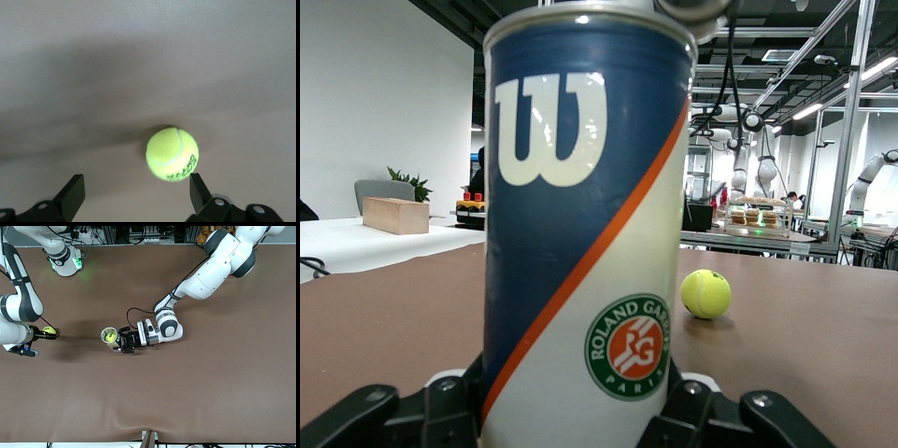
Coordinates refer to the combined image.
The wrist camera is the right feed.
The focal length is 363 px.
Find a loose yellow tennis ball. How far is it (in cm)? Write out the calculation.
Location: (704, 293)
Endpoints: (705, 269), (705, 318)
Size in the image = 318 - 269 = 49 px
True size ≈ 6.6 cm
Distance = focal length · true size / size in the image = 363 · 6.6 / 49 = 48.9 cm
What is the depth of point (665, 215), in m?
0.103
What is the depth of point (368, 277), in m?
0.565
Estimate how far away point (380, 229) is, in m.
1.120
